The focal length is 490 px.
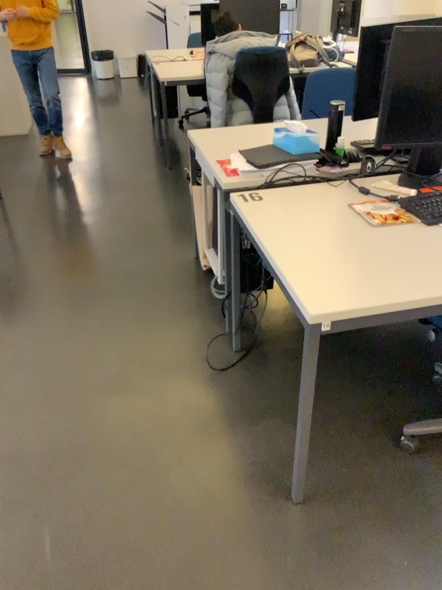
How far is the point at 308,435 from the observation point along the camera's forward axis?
1769mm

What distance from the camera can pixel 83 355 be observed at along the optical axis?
7.22ft

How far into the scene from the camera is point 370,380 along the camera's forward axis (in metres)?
2.01

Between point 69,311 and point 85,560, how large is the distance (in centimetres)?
133

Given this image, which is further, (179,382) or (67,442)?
(179,382)

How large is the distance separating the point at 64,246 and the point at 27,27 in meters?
2.25

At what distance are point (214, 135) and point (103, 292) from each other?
999 millimetres

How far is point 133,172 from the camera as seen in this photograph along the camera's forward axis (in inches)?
166

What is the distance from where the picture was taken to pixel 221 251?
2.10 metres

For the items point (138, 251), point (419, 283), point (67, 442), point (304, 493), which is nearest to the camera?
point (419, 283)

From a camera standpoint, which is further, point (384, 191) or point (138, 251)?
point (138, 251)

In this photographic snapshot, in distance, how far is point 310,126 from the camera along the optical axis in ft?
7.39

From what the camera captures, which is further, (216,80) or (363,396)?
(216,80)

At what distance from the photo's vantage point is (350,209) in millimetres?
1665

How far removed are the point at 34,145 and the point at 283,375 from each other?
4041mm

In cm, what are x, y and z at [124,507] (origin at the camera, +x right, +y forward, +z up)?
(-30, 155, -69)

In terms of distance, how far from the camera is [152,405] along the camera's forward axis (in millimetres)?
1928

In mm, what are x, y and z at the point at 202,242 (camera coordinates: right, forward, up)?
(-91, 2586, 244)

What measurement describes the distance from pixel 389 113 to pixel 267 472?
1286 millimetres

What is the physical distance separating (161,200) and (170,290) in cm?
125

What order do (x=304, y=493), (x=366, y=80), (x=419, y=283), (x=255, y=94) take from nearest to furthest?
(x=419, y=283)
(x=304, y=493)
(x=366, y=80)
(x=255, y=94)

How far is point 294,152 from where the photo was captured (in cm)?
196

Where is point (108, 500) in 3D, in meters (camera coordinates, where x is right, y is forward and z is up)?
(-0.36, 1.57, -0.67)
